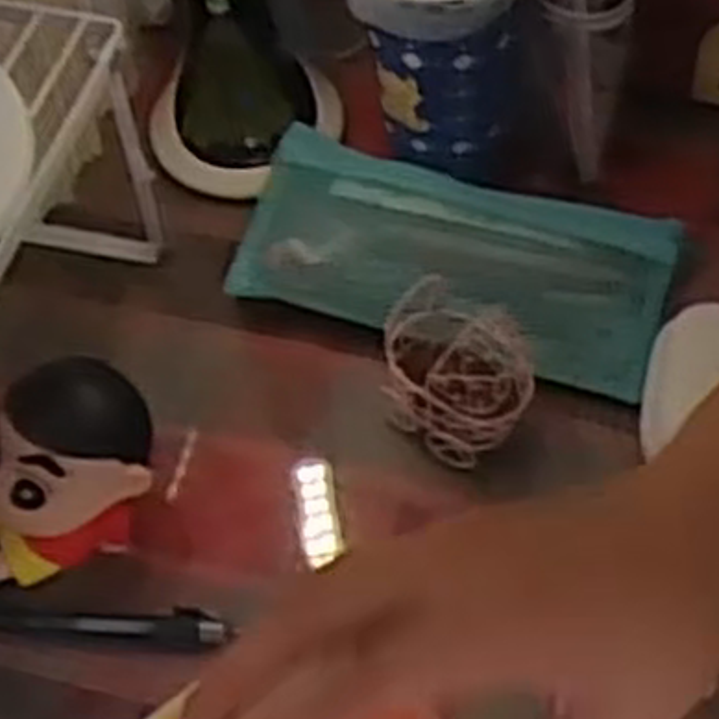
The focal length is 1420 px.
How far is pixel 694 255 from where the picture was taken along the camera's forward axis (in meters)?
0.71

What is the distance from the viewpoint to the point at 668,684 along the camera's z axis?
1.244ft

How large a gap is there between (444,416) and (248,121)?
0.19 m

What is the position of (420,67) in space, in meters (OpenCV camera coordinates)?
(0.028, -0.133, 0.643)

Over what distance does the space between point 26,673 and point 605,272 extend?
31.6 cm

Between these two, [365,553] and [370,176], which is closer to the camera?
[365,553]

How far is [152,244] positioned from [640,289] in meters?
0.25

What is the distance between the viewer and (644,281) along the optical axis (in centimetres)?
68.3

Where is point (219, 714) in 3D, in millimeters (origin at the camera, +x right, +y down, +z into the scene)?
(-35, 89, 372)

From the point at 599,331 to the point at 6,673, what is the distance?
11.89 inches

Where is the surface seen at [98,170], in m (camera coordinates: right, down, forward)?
(-0.135, -0.099, 0.757)

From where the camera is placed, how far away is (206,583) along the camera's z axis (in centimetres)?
63.2

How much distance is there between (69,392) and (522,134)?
25.9 cm

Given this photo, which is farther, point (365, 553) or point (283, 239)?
point (283, 239)

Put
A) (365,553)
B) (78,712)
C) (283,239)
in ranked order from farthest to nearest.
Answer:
(283,239) > (78,712) > (365,553)

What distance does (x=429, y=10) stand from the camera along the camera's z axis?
23.75 inches

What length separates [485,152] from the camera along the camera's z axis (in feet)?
2.34

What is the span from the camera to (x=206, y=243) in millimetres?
734

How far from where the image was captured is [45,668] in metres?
0.62

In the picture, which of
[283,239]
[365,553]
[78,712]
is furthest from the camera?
[283,239]

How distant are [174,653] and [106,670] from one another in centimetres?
2.8

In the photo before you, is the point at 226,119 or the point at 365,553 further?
the point at 226,119

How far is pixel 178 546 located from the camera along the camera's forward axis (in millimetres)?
641
